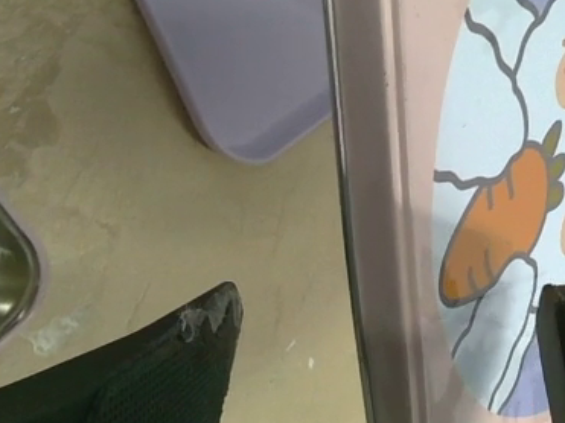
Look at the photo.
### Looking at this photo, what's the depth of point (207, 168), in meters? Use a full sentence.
The camera sees point (207, 168) at a depth of 0.34 m.

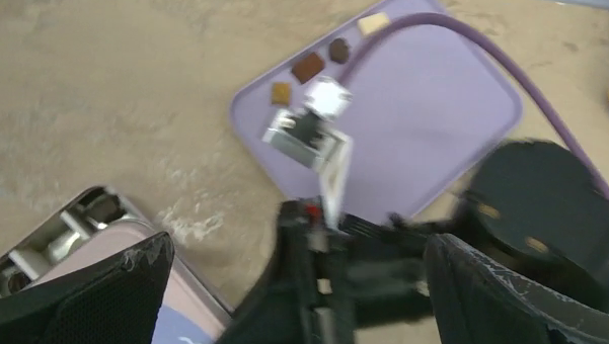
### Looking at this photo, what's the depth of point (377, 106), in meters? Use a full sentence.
The camera sees point (377, 106) at a depth of 0.49 m.

